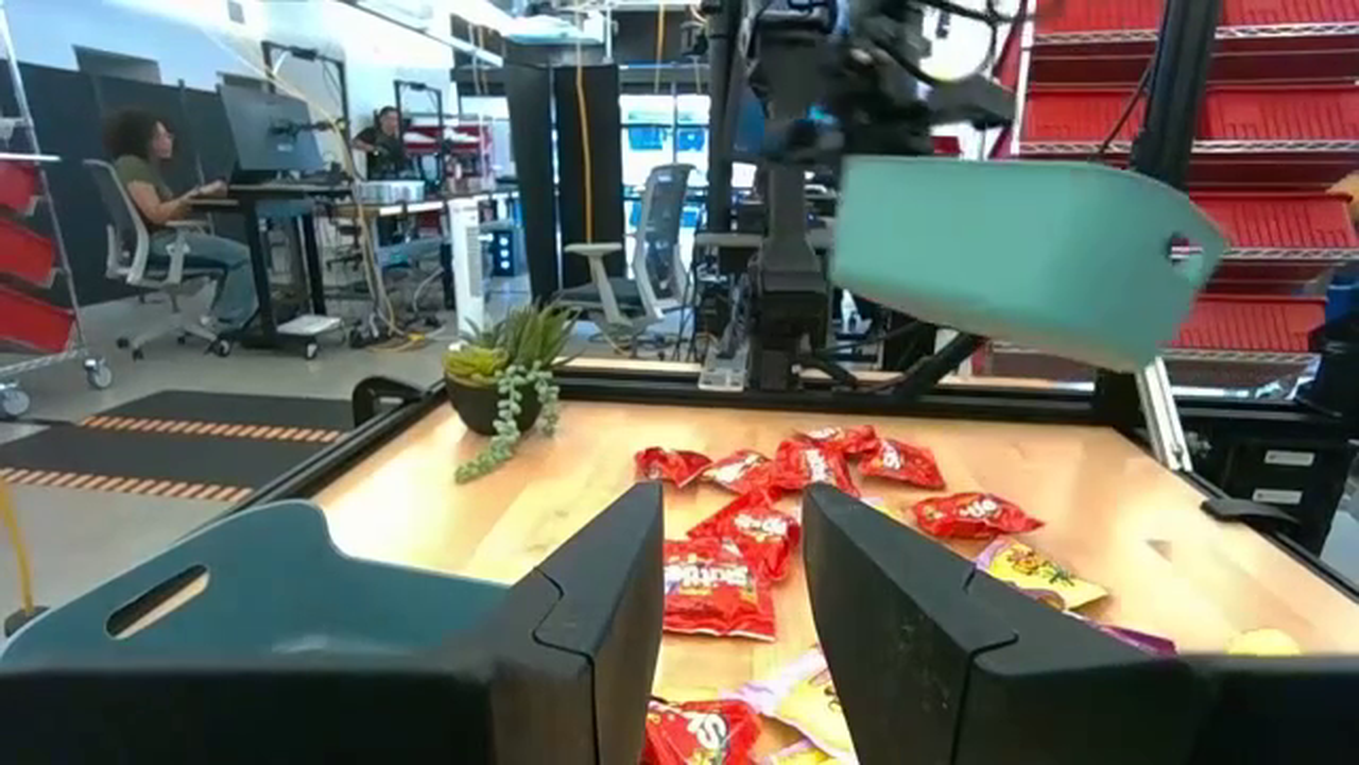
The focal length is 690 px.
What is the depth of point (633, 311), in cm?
317.8
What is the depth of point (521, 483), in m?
0.572
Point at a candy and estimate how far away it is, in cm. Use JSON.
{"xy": [718, 602], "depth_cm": 39.0}
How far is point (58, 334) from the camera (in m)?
3.420
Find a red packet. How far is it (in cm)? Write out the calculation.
Position in the image: (903, 464)
Opposite edges: (867, 454), (939, 471)
Size in the image = √((939 − 867)² + (471 − 454)²) = 74 px
True size ≈ 6.2 cm
Distance from the camera = focal length × true size / size in the image = 690 × 6.2 / 74 = 57.8 cm
